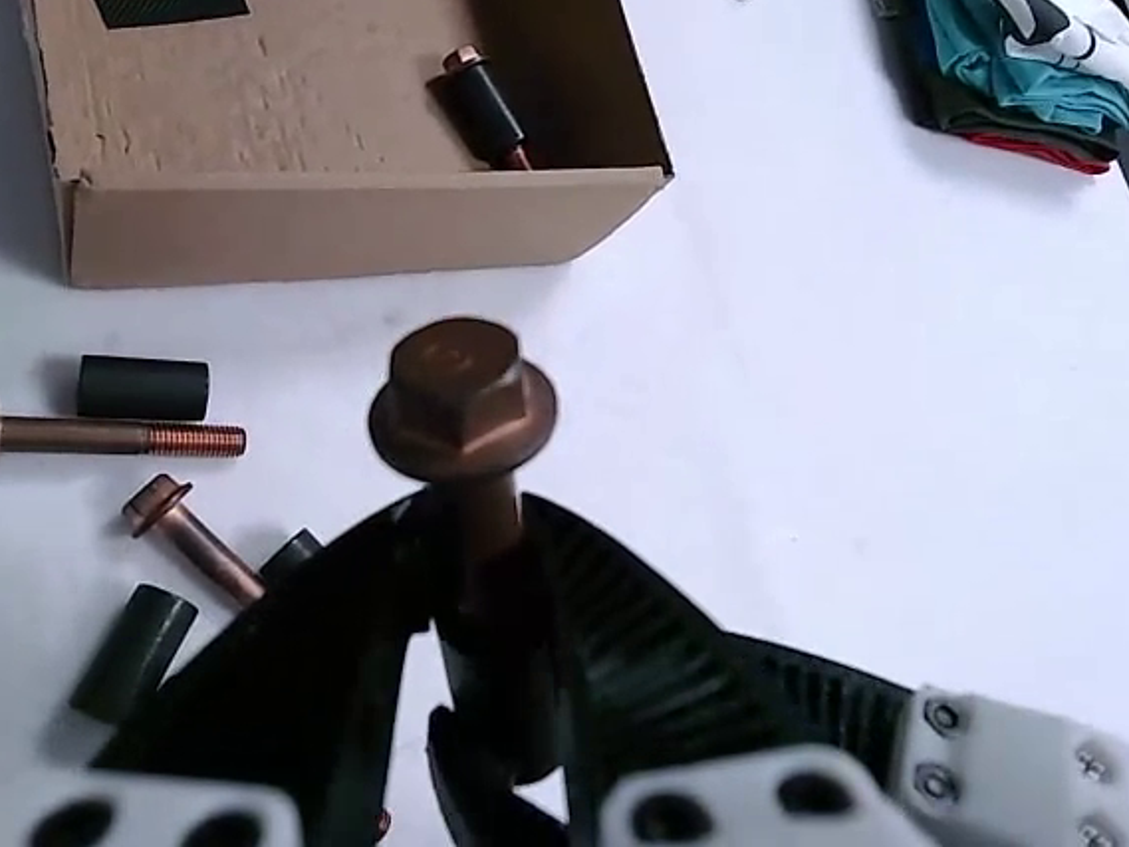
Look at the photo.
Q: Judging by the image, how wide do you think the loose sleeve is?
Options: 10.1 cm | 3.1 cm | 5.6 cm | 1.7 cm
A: 1.7 cm
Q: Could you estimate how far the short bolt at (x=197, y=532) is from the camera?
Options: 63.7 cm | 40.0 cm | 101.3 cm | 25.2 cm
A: 25.2 cm
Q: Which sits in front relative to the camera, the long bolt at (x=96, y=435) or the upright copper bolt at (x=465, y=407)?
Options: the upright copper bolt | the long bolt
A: the upright copper bolt
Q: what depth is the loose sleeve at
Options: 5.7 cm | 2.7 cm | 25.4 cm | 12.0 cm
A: 25.4 cm
